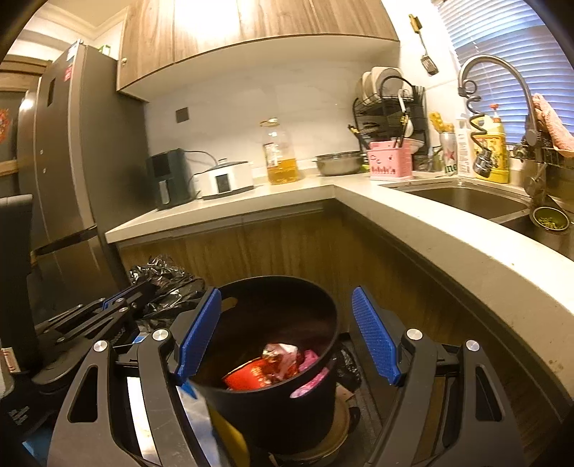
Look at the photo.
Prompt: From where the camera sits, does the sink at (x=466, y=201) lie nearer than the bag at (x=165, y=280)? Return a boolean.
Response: false

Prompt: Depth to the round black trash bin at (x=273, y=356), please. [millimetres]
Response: 352 mm

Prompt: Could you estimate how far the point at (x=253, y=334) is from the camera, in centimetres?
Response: 38.5 cm

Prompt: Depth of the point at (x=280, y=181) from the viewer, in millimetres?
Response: 1062 mm

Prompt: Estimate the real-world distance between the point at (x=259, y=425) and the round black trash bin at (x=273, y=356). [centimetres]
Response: 16.4 cm

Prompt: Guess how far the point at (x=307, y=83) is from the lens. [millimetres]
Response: 1107 mm

